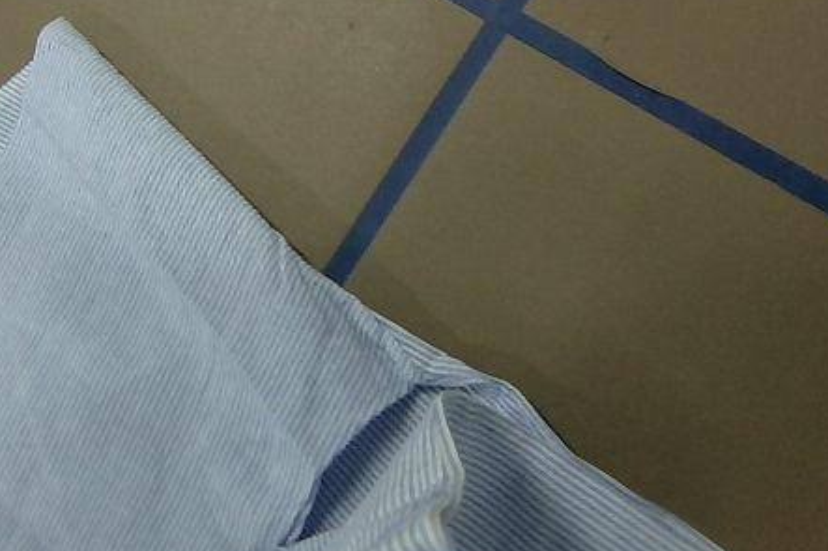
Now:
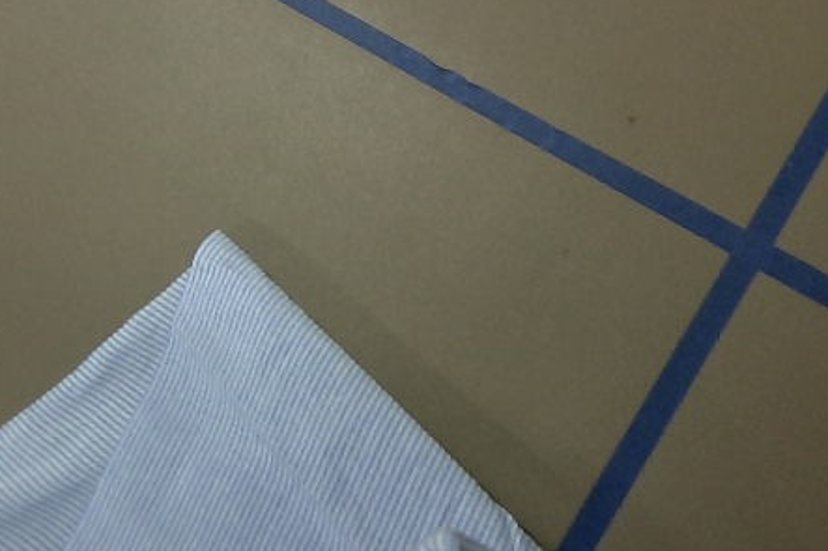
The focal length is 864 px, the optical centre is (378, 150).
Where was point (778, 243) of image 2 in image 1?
[525, 10]
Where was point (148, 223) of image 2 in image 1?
[7, 16]
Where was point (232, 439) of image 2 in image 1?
[68, 190]
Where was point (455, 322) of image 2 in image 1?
[255, 88]
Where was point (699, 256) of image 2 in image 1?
[459, 24]
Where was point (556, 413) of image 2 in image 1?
[331, 159]
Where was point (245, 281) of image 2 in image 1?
[78, 56]
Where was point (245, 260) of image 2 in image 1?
[81, 40]
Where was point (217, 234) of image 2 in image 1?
[59, 20]
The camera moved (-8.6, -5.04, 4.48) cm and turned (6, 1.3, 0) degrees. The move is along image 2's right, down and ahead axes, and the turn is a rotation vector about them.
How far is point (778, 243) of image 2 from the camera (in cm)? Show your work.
In image 1: (525, 10)
Lens distortion: small
Corrected for the turn = (525, 10) rotated by (-6, -1.3, 0) degrees = (503, 102)
Disparity in x = 503 - 778 = -275 px
Pixels from centre = 503 - 378 = 125 px
Depth = (focal length · move right - pixels from centre · move ahead) / disparity = (864 · (-8.6) - 125 · 4.48) / (-275) = (-7430.4 - 560) / (-275) = -7990.4 / (-275) = 29.1 cm
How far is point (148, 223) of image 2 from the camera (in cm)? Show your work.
In image 1: (7, 16)
Lens distortion: small
Corrected for the turn = (7, 16) rotated by (-6, -1.3, 0) degrees = (-12, 107)
Disparity in x = -12 - 148 = -160 px
Pixels from centre = -12 - 378 = -390 px
Depth = (focal length · move right - pixels from centre · move ahead) / disparity = (864 · (-8.6) - (-390) · 4.48) / (-160) = (-7430.4 - (-1747.2)) / (-160) = -5683.2 / (-160) = 35.5 cm
